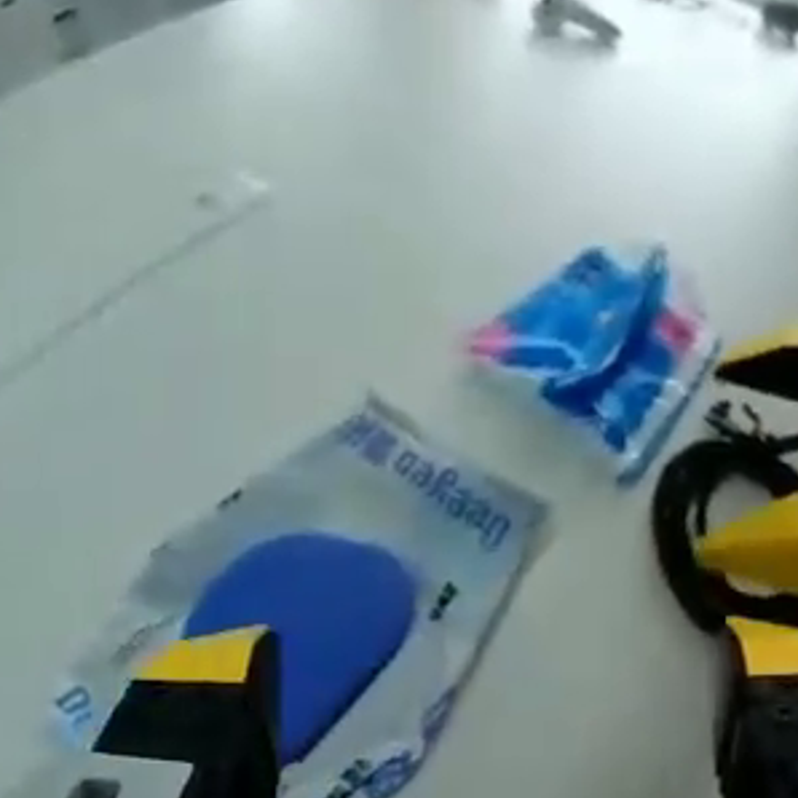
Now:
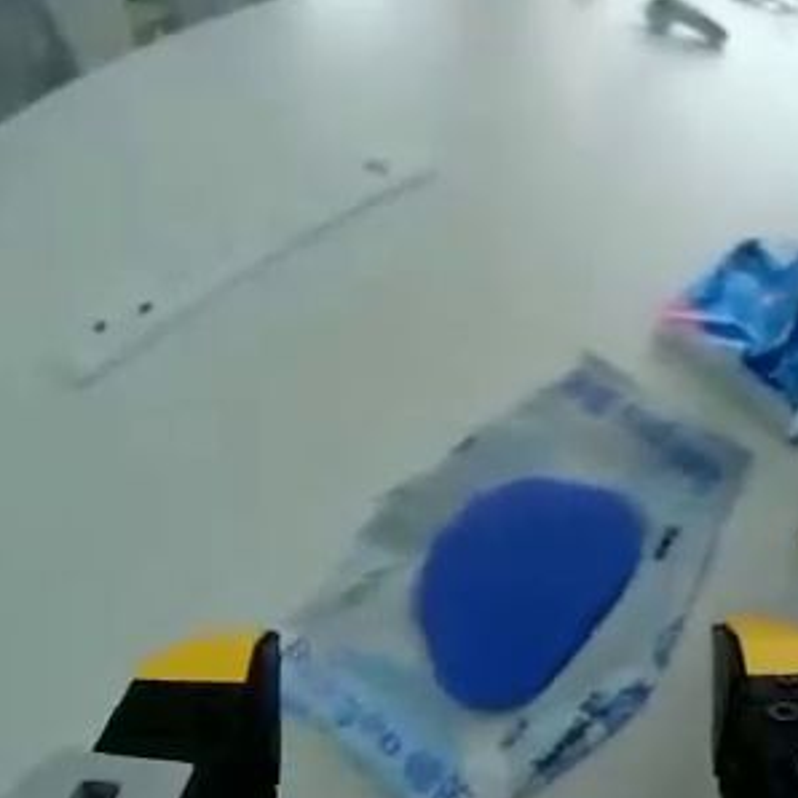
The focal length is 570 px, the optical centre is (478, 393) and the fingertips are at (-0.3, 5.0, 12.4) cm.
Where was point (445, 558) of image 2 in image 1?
[210, 616]
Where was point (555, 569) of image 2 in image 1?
[322, 629]
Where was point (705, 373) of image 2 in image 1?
[517, 407]
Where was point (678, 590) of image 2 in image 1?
[454, 655]
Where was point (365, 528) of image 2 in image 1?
[136, 585]
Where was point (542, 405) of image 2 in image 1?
[317, 454]
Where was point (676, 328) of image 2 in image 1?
[479, 358]
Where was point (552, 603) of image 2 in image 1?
[317, 666]
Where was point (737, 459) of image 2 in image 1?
[530, 509]
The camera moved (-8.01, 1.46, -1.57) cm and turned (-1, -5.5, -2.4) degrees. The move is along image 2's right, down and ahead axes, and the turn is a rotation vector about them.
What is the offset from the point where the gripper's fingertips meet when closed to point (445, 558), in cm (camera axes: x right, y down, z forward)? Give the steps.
Match in image 1: (210, 616)
Lens distortion: too large to triangulate
Depth ≈ 22.6 cm
Right of the camera ≈ -1.3 cm
Down from the camera ≈ 6.7 cm
Offset = (right, down, depth) - fingertips = (-1.3, 6.7, 22.6) - (-0.3, 5.0, 12.4) = (-1.0, 1.7, 10.2) cm
Would the fingertips close on that exact spot? no
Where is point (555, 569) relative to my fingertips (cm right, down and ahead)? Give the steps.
Match in image 1: (322, 629)
Lens distortion: too large to triangulate
Depth ≈ 22.7 cm
Right of the camera ≈ 3.2 cm
Down from the camera ≈ 7.3 cm
Offset = (right, down, depth) - fingertips = (3.2, 7.3, 22.7) - (-0.3, 5.0, 12.4) = (3.5, 2.3, 10.3) cm
Would the fingertips close on that exact spot? no
